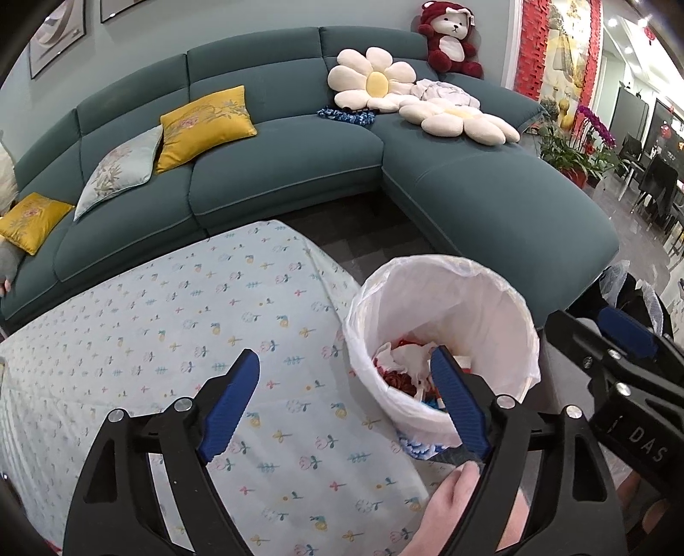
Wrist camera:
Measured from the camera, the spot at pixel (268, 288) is 37.4 cm away.
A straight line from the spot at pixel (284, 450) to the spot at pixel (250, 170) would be 78.2 cm long.
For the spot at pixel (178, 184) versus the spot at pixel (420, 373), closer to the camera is the spot at pixel (420, 373).
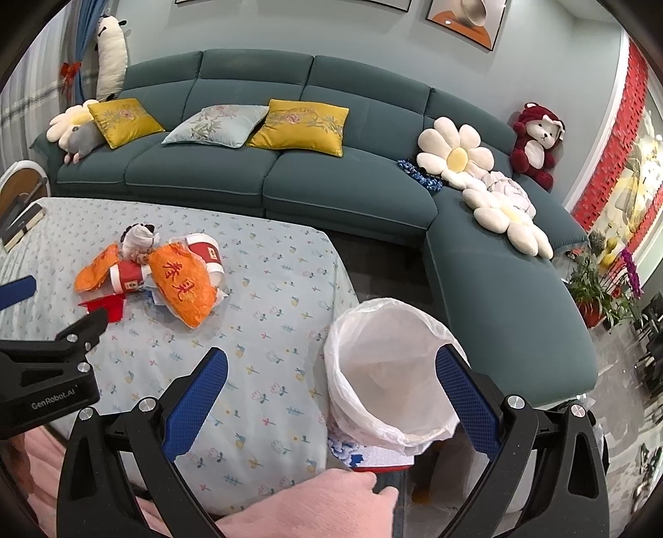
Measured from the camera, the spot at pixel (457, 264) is 76.6 cm away.
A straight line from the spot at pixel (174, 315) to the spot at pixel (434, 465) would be 87.4 cm long.
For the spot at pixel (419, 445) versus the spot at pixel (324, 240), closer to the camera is the spot at pixel (419, 445).
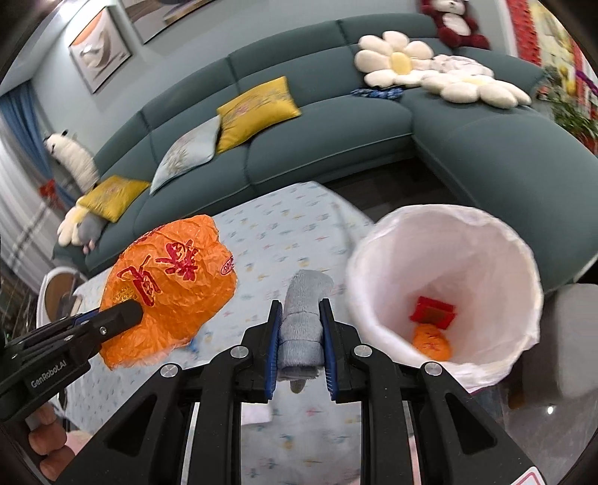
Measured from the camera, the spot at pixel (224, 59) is 101.2 cm away.
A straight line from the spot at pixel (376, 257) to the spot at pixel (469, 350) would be 25.7 cm long.
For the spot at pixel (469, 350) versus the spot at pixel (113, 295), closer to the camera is the spot at pixel (113, 295).
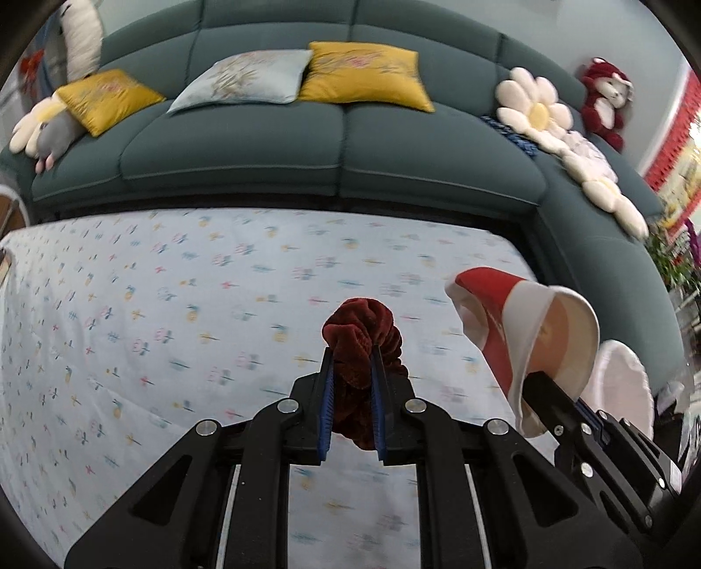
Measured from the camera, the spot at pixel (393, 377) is 9.4 cm away.
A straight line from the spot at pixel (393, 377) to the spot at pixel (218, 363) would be 19.1 cm long.
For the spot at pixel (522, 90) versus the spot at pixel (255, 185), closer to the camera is the spot at pixel (255, 185).
